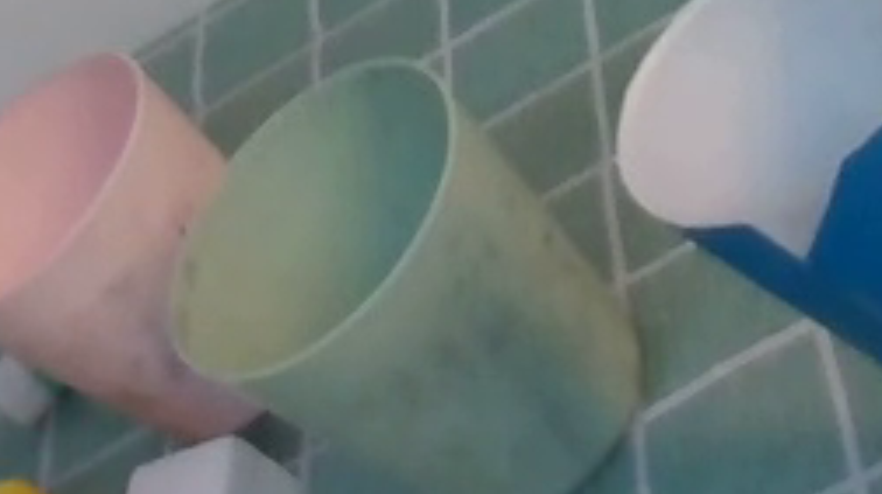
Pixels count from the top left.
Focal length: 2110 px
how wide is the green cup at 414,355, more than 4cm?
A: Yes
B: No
A
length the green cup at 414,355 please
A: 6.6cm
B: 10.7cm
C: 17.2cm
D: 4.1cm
B
